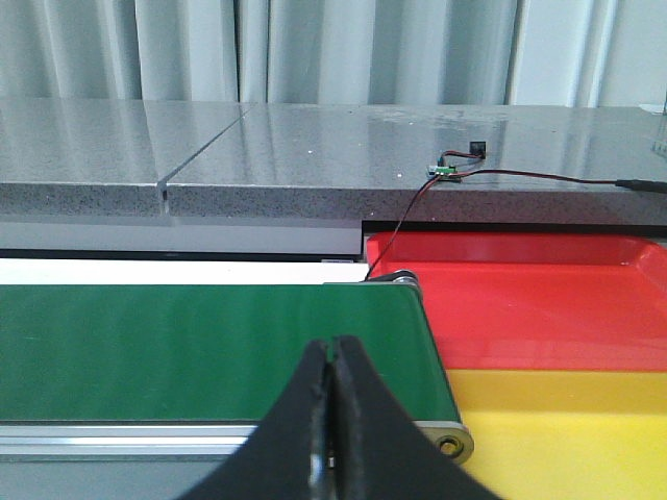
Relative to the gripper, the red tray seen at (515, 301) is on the right.
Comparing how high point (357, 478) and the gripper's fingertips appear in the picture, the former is lower.
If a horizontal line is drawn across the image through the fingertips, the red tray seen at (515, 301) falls above it.
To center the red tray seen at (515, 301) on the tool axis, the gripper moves 181 mm right and 171 mm down.
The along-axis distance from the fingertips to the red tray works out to 367 mm.
